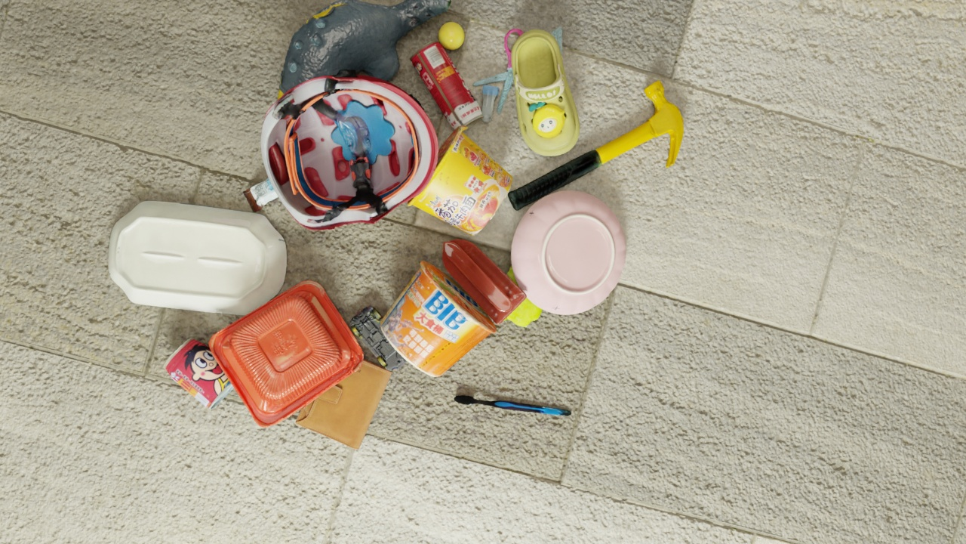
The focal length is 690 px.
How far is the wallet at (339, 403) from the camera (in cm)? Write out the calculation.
Edge pixels: (364, 360), (330, 438)
True span ~ 13.1 cm
Apparent span = sqrt((364 - 330)**2 + (438 - 360)**2) = 85 px
Depth = focal length * true span / apparent span = 690 * 13.1 / 85 = 106.3 cm
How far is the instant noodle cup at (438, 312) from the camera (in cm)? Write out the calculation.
Edge pixels: (421, 261), (491, 334)
True span ~ 14.9 cm
Apparent span = sqrt((491 - 421)**2 + (334 - 261)**2) = 101 px
Depth = focal length * true span / apparent span = 690 * 14.9 / 101 = 101.8 cm
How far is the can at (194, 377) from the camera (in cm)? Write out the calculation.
Edge pixels: (176, 349), (224, 398)
True span ~ 10.2 cm
Apparent span = sqrt((224 - 176)**2 + (398 - 349)**2) = 69 px
Depth = focal length * true span / apparent span = 690 * 10.2 / 69 = 102.0 cm
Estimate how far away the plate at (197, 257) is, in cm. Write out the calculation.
Edge pixels: (108, 248), (286, 267)
True span ~ 26.9 cm
Apparent span = sqrt((286 - 108)**2 + (267 - 248)**2) = 179 px
Depth = focal length * true span / apparent span = 690 * 26.9 / 179 = 103.7 cm
